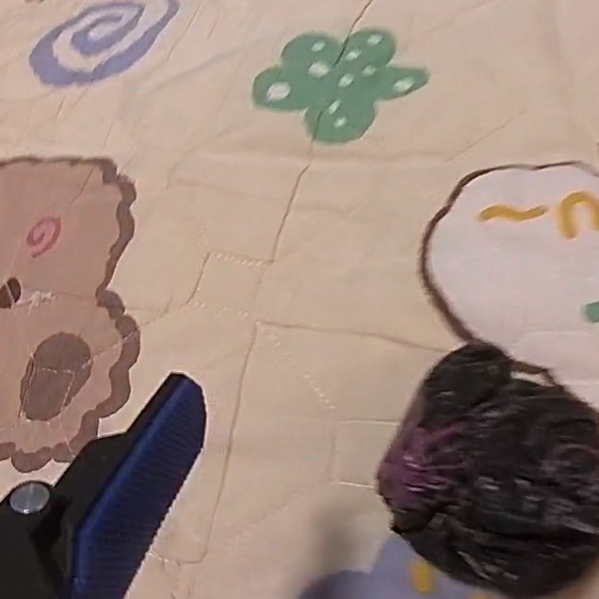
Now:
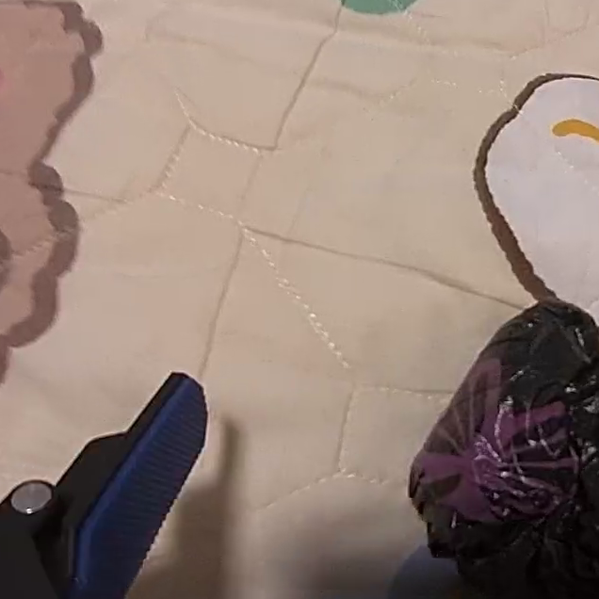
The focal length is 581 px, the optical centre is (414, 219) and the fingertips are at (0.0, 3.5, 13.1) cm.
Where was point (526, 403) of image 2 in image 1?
[437, 423]
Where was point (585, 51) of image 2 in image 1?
[508, 143]
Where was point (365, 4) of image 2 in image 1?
[330, 136]
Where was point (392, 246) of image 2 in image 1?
[359, 321]
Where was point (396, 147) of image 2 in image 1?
[360, 248]
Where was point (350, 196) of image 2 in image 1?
[328, 289]
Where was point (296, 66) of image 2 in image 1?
[282, 195]
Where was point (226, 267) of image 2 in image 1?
[245, 349]
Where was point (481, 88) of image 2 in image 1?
[423, 191]
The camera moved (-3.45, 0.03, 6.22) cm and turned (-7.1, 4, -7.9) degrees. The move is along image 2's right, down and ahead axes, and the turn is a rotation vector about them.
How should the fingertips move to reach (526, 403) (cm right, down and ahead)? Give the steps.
In image 1: (437, 423)
Lens distortion: small
With the camera's turn undone = (437, 423) rotated by (7.1, -4, 7.9) degrees = (374, 344)
Disparity in x = 374 - 526 = -152 px
Pixels from centre = 374 - 414 = -40 px
Depth = (focal length · move right - pixels from centre · move ahead) / disparity = (581 · (-3.45) - (-40) · 6.22) / (-152) = (-2004.45 - (-248.8)) / (-152) = -1755.65 / (-152) = 11.6 cm
Right of the camera ≈ 2.3 cm
Down from the camera ≈ 3.8 cm
From the fingertips = (right, down, depth) - fingertips = (2.3, 3.8, 11.6) - (0.0, 3.5, 13.1) = (2.3, 0.3, -1.5) cm
If I closed now, would that point be between the fingertips? maybe
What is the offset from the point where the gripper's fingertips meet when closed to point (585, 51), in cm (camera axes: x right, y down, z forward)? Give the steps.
In image 1: (508, 143)
Lens distortion: too large to triangulate
Estimated depth ≈ 21.8 cm
Right of the camera ≈ 6.8 cm
Down from the camera ≈ -6.7 cm
From the fingertips = (right, down, depth) - fingertips = (6.8, -6.7, 21.8) - (0.0, 3.5, 13.1) = (6.8, -10.2, 8.7) cm
If I closed now, would that point be between the fingertips? no
